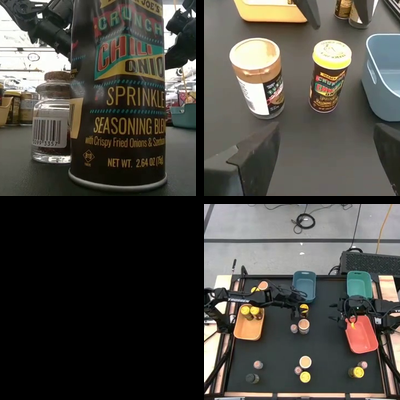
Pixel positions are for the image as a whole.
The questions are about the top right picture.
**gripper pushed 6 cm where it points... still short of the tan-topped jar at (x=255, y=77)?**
Yep

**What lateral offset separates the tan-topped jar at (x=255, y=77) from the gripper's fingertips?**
Left 0.073 m

